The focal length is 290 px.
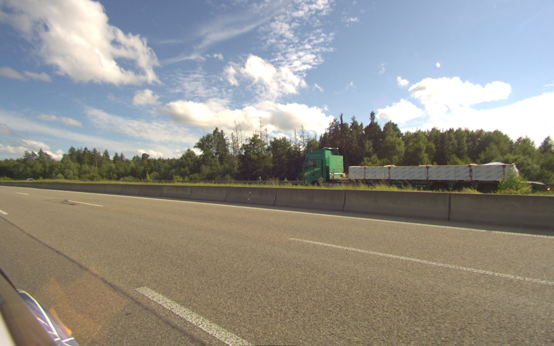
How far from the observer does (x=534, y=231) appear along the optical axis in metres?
6.97

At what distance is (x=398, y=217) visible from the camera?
941 centimetres

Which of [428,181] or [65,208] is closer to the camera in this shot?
[65,208]

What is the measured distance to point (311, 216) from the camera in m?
10.0

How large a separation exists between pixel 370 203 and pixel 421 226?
2682mm

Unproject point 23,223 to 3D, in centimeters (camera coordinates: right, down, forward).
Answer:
(-804, 162, 929)

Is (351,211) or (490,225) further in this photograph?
(351,211)

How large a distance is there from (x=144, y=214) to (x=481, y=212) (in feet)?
37.1

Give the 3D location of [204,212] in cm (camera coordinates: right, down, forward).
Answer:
(-270, 158, 1141)

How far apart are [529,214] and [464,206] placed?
56.5 inches

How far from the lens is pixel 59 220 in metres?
9.81

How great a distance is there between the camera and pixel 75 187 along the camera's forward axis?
107 ft

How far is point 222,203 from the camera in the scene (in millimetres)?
15065

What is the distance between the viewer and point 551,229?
7032 mm

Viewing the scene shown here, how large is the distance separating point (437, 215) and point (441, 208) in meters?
0.26

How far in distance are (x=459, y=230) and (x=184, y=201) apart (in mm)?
13684

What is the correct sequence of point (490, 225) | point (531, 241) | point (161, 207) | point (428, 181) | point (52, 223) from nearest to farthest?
point (531, 241) → point (490, 225) → point (52, 223) → point (161, 207) → point (428, 181)

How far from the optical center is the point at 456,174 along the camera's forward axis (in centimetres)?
1837

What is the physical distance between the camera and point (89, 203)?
55.2 feet

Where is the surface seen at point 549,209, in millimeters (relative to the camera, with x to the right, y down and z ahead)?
(7028, 923, 7317)

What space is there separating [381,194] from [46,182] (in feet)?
160

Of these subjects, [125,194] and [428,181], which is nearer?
[428,181]

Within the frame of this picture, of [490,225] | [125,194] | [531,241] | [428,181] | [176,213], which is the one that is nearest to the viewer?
[531,241]
